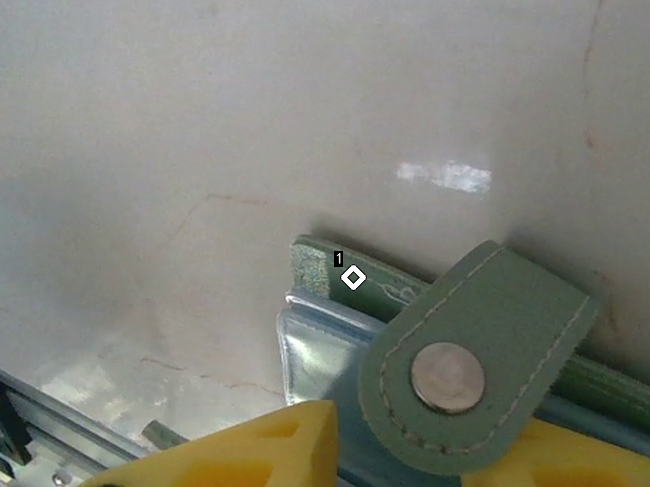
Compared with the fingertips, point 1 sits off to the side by 0.009m left.
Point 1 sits 0.114m from the camera.
